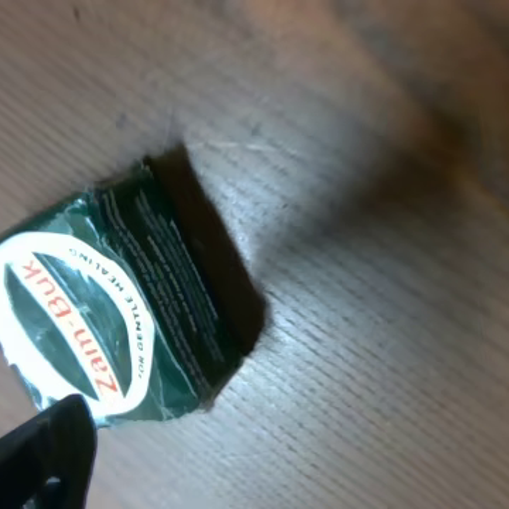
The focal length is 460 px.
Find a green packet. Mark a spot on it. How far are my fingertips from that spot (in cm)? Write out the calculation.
Where the fingertips would meet: pixel (291, 421), depth: about 9.5 cm
Green packet: pixel (85, 283), depth: about 11.4 cm
Forward = object depth - fingertip depth = 11.4 - 9.5 = 1.9 cm
Right of the fingertips: about -5.1 cm
Down from the fingertips: about -2.7 cm
Total distance = sqrt(forward^2 + right^2 + down^2) = sqrt(1.9^2 + (-5.1)^2 + (-2.7)^2) = 6.1 cm
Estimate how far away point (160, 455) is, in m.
0.162
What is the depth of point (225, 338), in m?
0.127
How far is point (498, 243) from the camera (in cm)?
10.2
